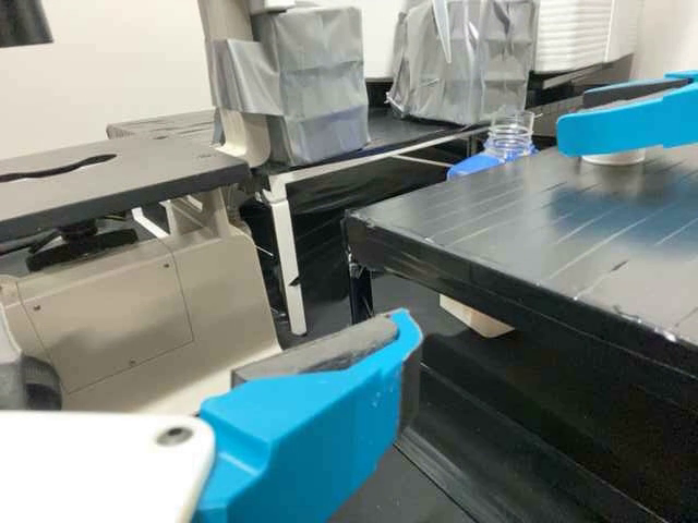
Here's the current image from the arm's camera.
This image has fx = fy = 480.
In this picture, how far from the camera is pixel (x=333, y=281)? Answer in a sentence.
Answer: Along the camera's viewing axis, pixel (x=333, y=281) is 523 mm out.
In this picture, how far from the camera is pixel (x=408, y=229)? Answer in a sentence.
Answer: Along the camera's viewing axis, pixel (x=408, y=229) is 251 mm out.
In this picture, how far from the camera is pixel (x=478, y=85)? Answer in a sentence.
Answer: Along the camera's viewing axis, pixel (x=478, y=85) is 460 mm out.
In this picture, how far from the camera is pixel (x=387, y=208)? Answer in a sentence.
Answer: Along the camera's viewing axis, pixel (x=387, y=208) is 283 mm out.
In this picture, how far from the camera is pixel (x=507, y=93)? Answer in a sentence.
Answer: Along the camera's viewing axis, pixel (x=507, y=93) is 482 mm out.
